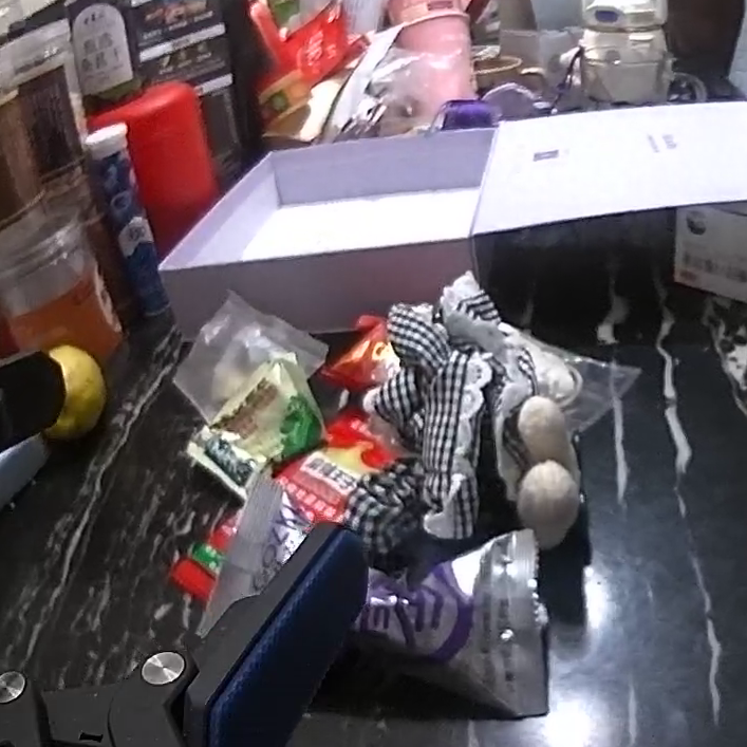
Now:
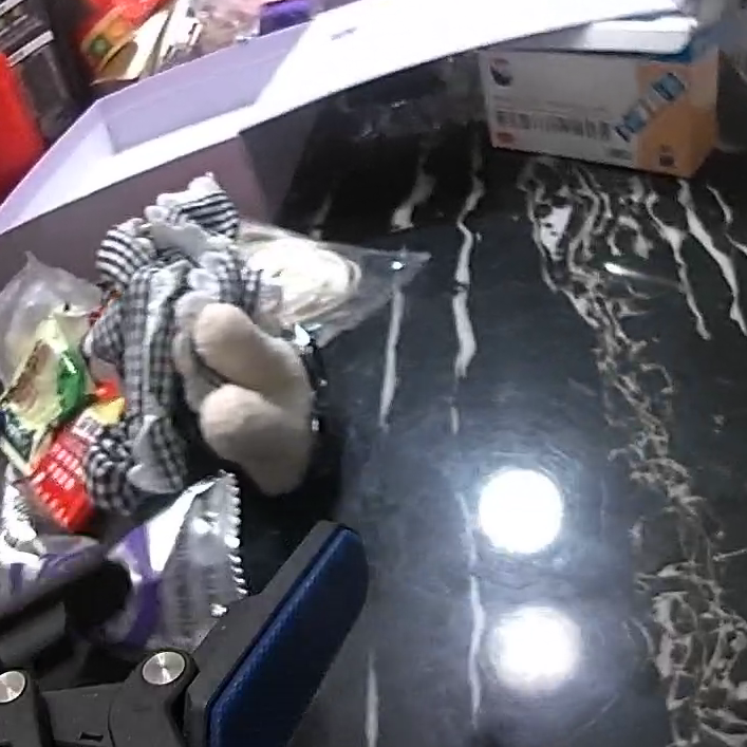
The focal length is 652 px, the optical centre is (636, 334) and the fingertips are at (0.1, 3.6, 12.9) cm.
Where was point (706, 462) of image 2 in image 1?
out of view
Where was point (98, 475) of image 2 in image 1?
[369, 515]
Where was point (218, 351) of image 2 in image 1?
[540, 435]
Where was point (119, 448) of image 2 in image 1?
[393, 495]
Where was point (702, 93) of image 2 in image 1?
out of view
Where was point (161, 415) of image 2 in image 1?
[469, 476]
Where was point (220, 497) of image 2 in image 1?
[516, 546]
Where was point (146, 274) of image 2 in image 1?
[457, 358]
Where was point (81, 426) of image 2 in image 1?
[311, 466]
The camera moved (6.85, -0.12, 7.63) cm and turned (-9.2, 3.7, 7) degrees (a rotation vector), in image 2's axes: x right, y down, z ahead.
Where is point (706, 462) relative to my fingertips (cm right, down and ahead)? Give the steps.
Match in image 1: out of view, so can't triangulate
Depth by eye ~ 19.6 cm
Right of the camera = (x - centre x) * depth / focal length = (706 - 636) * 19.6 / 652 = 2.1 cm
Down from the camera = (y - centre y) * depth / focal length = (462 - 334) * 19.6 / 652 = 3.8 cm
Offset = (right, down, depth) - fingertips = (2.1, 3.8, 19.6) - (0.1, 3.6, 12.9) = (2.0, 0.2, 6.7) cm
Is that point where the fingertips would close? no
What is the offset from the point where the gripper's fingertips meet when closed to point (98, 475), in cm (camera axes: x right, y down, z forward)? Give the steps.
Match in image 1: (369, 515)
Lens distortion: too large to triangulate
Depth by eye ~ 16.1 cm
Right of the camera ~ -18.2 cm
Down from the camera ~ 4.8 cm
Offset = (right, down, depth) - fingertips = (-18.2, 4.8, 16.1) - (0.1, 3.6, 12.9) = (-18.3, 1.2, 3.2) cm
Is that point where the fingertips would close? no
